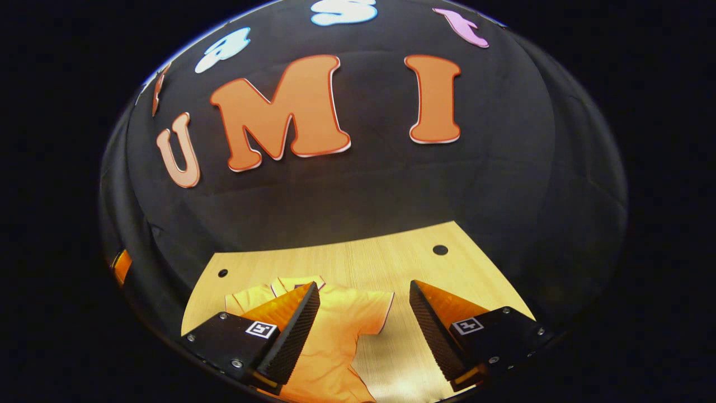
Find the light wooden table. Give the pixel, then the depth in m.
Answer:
(392, 263), 0.533 m

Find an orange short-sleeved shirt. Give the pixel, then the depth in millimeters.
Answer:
(335, 330), 335 millimeters

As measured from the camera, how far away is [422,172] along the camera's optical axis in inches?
19.45

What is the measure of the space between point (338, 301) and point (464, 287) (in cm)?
35.0

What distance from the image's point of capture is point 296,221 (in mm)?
573

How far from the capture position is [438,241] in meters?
0.58

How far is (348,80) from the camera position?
0.32 meters

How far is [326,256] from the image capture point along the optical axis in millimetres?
608

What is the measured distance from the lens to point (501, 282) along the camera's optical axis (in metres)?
0.35

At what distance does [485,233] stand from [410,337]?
26.31 inches

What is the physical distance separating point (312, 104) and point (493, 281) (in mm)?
718

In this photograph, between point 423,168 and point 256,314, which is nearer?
point 256,314

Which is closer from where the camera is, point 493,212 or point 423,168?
point 423,168

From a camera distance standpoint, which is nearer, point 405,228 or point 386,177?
point 386,177

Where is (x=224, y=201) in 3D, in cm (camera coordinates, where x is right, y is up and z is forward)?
(-46.4, 1.9, 49.1)

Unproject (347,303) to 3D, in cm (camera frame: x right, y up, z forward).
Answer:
(-3.1, -29.6, 41.5)

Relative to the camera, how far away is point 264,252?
649mm

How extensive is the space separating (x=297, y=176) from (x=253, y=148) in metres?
0.16

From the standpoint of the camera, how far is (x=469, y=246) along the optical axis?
52.3 centimetres
